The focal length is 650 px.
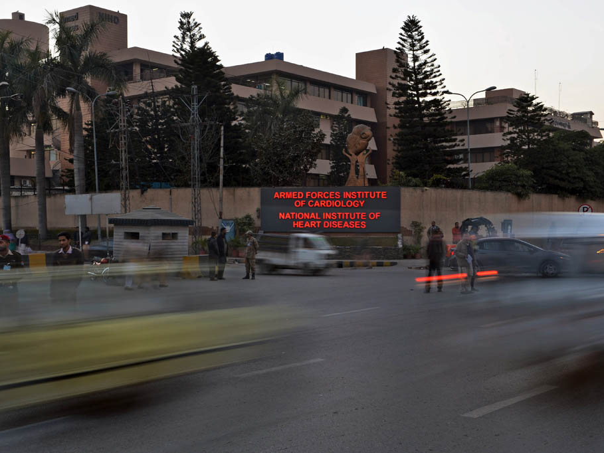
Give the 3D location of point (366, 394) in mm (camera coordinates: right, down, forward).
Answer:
(660, 1725, 6619)

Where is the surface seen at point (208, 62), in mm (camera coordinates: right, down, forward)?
(-7200, -12673, 49914)

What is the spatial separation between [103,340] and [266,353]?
3085 millimetres

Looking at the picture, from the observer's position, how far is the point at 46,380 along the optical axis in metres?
5.60

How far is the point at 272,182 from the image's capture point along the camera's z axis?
1701 inches

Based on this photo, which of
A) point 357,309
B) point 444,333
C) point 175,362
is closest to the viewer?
point 175,362

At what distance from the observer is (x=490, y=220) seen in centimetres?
3990

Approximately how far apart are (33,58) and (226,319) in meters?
38.8

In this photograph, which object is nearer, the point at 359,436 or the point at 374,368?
the point at 359,436

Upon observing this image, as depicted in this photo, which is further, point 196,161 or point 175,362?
point 196,161

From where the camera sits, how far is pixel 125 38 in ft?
261

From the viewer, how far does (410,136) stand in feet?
164

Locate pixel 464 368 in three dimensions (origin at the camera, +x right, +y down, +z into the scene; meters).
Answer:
(1.95, 1.71, 7.77)

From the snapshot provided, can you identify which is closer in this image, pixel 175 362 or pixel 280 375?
pixel 175 362

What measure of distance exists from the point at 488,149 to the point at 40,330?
72.4 metres

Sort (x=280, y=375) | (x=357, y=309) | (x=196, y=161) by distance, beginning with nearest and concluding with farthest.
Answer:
(x=280, y=375) < (x=357, y=309) < (x=196, y=161)

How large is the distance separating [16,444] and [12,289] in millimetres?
1307

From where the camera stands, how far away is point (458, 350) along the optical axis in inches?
352

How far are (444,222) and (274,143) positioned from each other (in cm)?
1236

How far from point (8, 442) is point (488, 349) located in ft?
20.7

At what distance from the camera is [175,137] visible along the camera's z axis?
162 feet

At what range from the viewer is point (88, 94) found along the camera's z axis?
129 ft

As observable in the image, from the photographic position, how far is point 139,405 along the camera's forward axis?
6.27 metres
